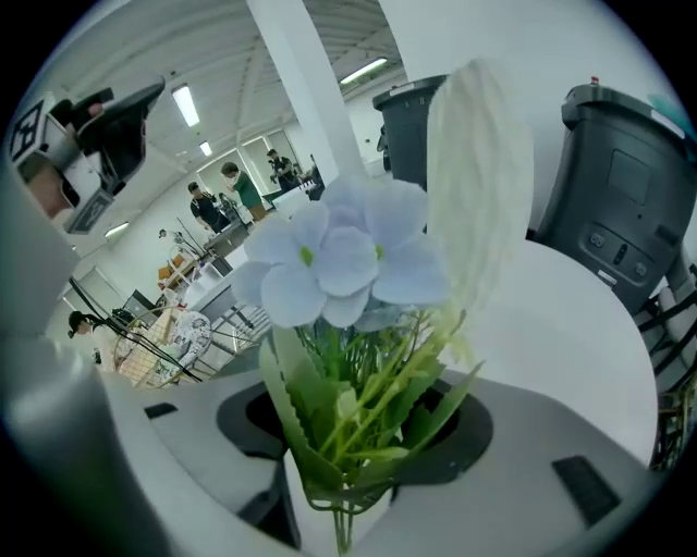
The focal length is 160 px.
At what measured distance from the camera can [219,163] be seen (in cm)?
376.4

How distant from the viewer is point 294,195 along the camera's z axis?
341.4 cm

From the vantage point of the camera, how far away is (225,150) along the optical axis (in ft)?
12.089

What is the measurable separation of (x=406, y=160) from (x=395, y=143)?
107 mm

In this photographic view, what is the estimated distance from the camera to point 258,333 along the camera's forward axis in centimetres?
123.1

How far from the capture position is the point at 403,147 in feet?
2.164

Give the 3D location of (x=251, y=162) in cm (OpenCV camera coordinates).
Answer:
(-333.8, -392.4, 438.9)

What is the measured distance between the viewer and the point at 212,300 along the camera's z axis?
0.813 meters

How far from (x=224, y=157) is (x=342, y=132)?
5.808m

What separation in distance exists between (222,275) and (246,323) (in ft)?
2.027

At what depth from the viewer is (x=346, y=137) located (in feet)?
2.663

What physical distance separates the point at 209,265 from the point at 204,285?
0.398 ft

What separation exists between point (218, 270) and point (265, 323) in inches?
25.69

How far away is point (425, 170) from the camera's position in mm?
660

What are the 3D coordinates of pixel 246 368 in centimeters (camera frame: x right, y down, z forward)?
(-75.4, 65.7, 100.2)

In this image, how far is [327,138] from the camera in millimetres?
756

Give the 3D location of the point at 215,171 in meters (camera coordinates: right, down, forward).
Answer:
(-4.282, -3.415, 3.800)
